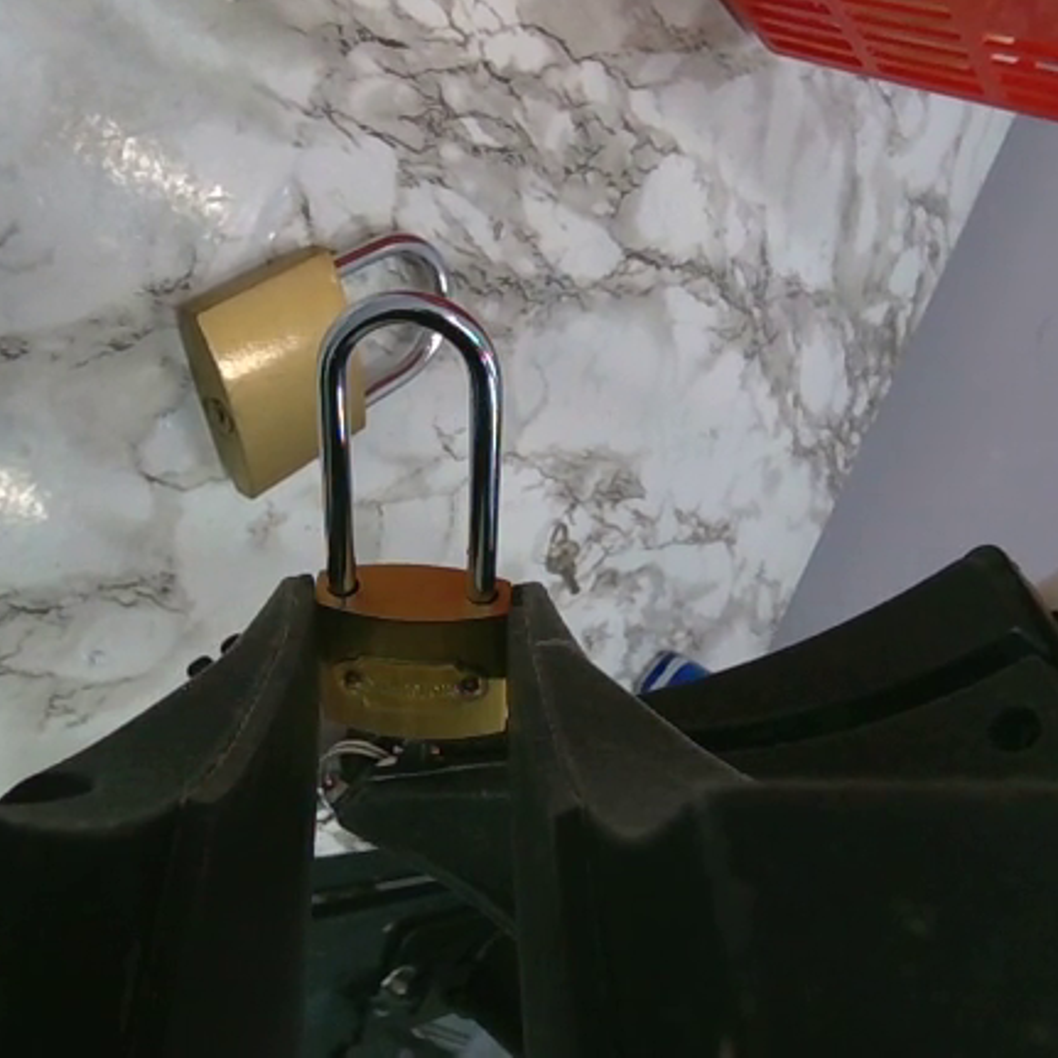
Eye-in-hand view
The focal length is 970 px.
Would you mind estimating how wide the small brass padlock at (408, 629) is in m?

0.024 m

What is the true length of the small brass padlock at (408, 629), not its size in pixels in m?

0.060 m

